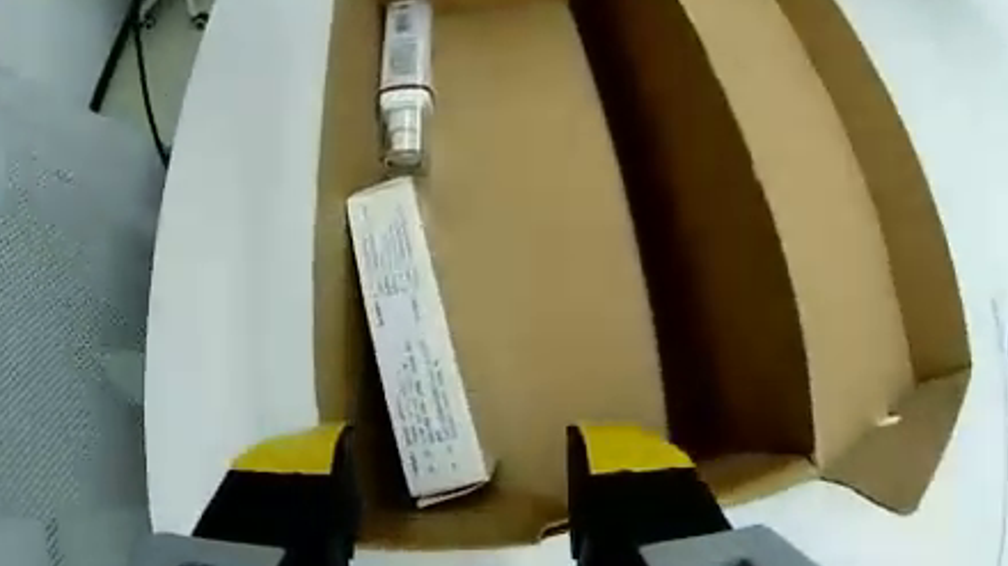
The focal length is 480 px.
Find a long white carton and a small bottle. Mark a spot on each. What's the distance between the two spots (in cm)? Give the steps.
Long white carton: at (445, 464), depth ≈ 14.6 cm
Small bottle: at (404, 92), depth ≈ 24.9 cm
Gap in the image plane ≈ 15.0 cm
Depth gap = 24.9 − 14.6 = 10.3 cm
Total distance = √(gap in the image plane² + depth gap²) = √(15.0² + 10.3²) = 18.2 cm
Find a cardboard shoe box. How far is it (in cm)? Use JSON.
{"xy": [690, 246], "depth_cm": 19.8}
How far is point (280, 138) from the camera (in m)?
0.289
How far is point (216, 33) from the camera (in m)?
0.345
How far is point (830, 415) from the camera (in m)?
0.115
